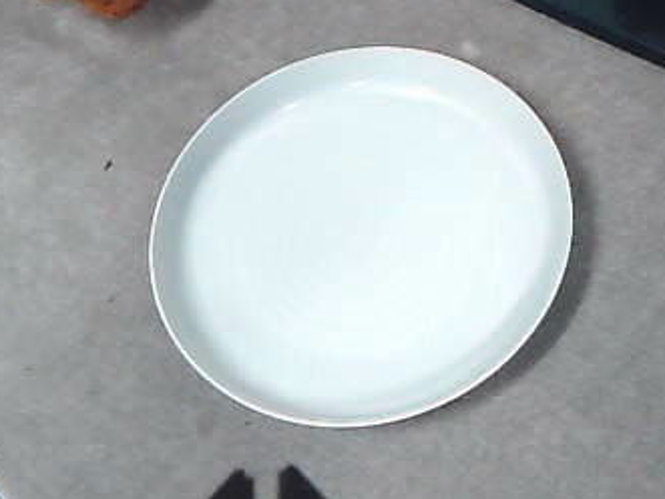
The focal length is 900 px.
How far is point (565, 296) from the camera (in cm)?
37.6
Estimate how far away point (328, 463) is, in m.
0.373
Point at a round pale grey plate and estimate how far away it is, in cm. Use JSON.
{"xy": [360, 230], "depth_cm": 40.8}
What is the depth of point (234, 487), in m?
0.114
